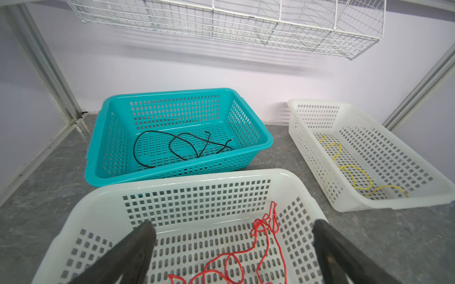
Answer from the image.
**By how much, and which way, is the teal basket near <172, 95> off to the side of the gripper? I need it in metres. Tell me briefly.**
0.16m to the left.

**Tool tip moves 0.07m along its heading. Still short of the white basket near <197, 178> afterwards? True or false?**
true

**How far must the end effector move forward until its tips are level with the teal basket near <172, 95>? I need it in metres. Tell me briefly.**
About 0.40m.

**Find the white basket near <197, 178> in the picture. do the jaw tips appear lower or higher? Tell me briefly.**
In the picture, the jaw tips appear lower than the white basket near <197, 178>.

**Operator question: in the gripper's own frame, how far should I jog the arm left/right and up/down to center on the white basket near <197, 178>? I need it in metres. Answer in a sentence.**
You'd move 0.05m to the left and 0.09m down.

